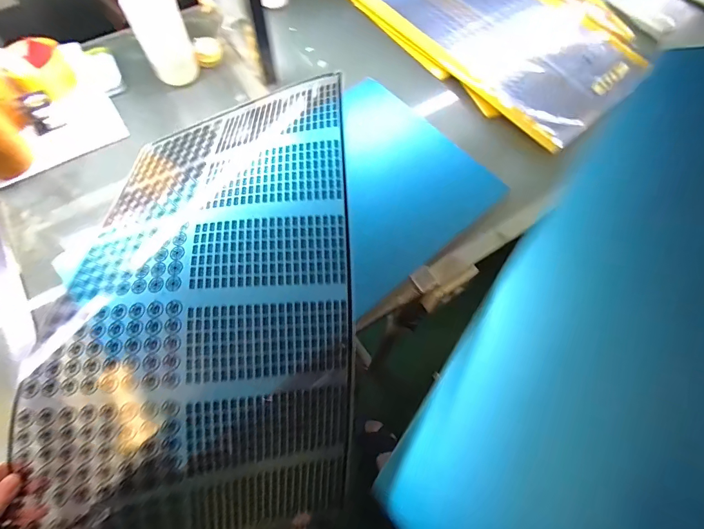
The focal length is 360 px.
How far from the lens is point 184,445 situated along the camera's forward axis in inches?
14.91

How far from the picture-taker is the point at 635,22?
80.5 cm

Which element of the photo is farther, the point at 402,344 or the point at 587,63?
the point at 402,344

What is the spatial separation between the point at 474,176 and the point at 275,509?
0.59m

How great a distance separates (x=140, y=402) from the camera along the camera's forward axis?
375 millimetres

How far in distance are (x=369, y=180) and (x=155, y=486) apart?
20.63 inches

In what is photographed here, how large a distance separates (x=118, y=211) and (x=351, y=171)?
14.30 inches

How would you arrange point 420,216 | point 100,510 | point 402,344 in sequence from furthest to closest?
point 402,344
point 420,216
point 100,510

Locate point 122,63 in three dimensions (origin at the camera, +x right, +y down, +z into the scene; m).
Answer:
(-0.424, -0.372, 0.675)

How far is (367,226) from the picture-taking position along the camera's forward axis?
622 millimetres

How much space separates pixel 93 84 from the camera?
68.3cm

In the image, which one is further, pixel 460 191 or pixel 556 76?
pixel 556 76

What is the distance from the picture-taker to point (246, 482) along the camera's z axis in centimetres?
41.4

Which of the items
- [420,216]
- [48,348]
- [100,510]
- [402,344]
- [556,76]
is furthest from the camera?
[402,344]

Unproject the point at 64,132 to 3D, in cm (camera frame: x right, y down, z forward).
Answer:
(-52.6, -24.1, 66.6)

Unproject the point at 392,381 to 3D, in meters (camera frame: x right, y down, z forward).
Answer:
(0.131, 0.381, 1.186)

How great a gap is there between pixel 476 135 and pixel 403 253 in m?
0.37

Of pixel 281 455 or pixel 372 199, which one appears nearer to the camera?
pixel 281 455

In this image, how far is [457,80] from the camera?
2.421 ft

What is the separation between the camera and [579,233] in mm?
535

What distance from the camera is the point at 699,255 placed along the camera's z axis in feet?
1.43

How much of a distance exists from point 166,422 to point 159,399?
26mm

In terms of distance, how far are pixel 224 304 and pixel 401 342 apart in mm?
863
